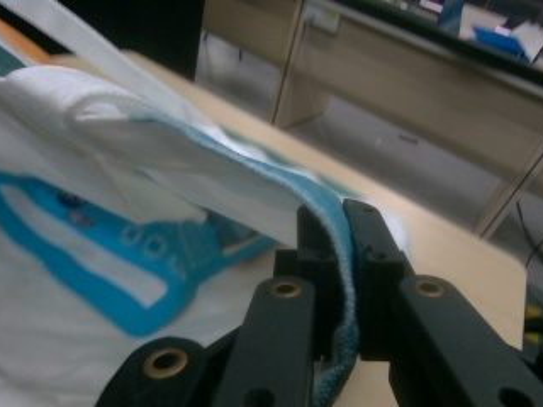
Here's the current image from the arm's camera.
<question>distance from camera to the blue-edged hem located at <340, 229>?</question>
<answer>The camera is 0.3 ft from the blue-edged hem located at <340, 229>.</answer>
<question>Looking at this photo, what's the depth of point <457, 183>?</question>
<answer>I'd say 7.2 ft.</answer>
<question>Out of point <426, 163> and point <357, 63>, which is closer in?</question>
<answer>point <357, 63></answer>
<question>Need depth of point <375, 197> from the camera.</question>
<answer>1.7 ft, roughly.</answer>
